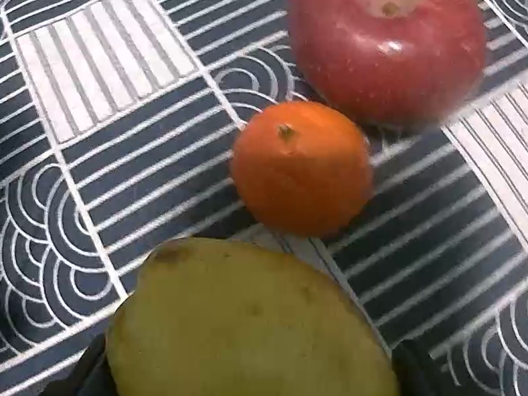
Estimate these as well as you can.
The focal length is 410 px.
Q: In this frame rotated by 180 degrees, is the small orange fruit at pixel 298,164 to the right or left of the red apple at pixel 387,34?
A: Right
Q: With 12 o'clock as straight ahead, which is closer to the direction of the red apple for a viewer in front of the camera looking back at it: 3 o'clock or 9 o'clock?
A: 9 o'clock
